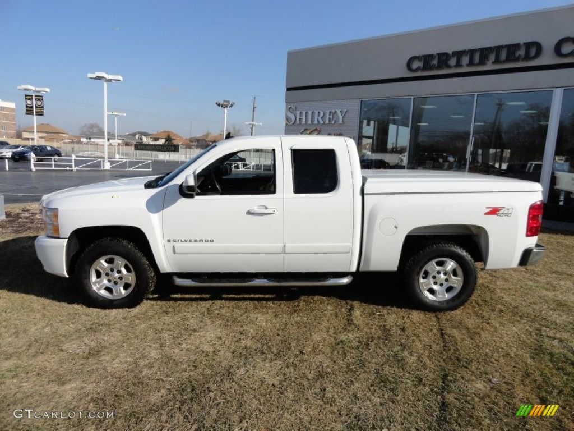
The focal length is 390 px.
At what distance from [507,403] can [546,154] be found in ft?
30.6

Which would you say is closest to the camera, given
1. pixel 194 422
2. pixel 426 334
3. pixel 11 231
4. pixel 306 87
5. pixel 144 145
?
pixel 194 422

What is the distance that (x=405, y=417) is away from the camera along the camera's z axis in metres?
2.69

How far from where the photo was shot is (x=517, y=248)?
4.20m

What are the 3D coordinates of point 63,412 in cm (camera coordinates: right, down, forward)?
(-153, 135, 269)

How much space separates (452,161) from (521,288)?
727 cm

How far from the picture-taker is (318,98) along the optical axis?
46.9 feet

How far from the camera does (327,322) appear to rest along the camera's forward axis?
13.4 ft

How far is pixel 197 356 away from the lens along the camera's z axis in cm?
342

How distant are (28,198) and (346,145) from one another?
37.3 ft

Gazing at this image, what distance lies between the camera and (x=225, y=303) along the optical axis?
14.8 feet

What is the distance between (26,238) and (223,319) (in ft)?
16.2

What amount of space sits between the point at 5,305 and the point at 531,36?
40.0 ft

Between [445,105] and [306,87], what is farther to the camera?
[306,87]

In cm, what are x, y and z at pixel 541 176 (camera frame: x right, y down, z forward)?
(663, -101, 1024)

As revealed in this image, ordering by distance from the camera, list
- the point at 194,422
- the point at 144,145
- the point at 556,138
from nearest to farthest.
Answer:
the point at 194,422 → the point at 556,138 → the point at 144,145

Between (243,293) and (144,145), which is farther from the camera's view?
(144,145)

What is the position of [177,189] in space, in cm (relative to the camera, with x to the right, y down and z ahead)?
(-114, -26, 409)

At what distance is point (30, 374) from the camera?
3096 mm

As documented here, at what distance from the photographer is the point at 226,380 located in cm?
307

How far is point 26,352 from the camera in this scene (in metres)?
3.41

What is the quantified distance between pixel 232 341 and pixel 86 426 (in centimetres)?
138

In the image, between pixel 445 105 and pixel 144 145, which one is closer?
pixel 445 105
